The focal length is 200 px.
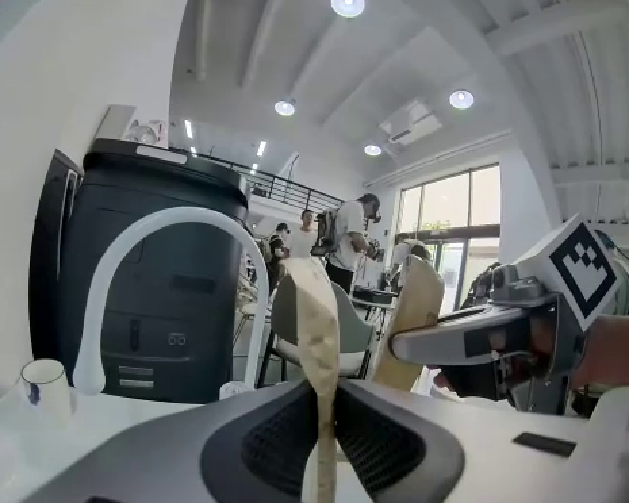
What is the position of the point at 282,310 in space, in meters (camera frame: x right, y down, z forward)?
(-0.130, 0.232, 0.782)

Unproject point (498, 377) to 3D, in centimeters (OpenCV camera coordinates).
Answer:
(17.5, 11.4, 12.9)

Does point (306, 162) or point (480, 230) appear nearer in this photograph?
point (480, 230)

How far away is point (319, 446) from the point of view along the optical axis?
0.263 feet

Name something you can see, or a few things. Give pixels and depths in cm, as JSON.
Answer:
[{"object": "tan paper packet", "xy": [314, 325], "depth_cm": 8.7}]

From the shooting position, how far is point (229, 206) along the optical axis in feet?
1.902

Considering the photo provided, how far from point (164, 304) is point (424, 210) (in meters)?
6.627

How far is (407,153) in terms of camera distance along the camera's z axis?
564.3cm

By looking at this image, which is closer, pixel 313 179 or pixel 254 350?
pixel 254 350

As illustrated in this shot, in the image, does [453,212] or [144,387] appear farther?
[453,212]

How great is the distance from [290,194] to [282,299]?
5.936m

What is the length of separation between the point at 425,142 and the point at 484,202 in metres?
2.320

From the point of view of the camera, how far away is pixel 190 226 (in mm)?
508

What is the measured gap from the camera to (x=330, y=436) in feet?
0.263

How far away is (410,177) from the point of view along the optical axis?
235.95 inches

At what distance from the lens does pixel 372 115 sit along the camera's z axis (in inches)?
198.03

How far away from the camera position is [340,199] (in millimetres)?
6778

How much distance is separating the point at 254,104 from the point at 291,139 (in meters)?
1.433
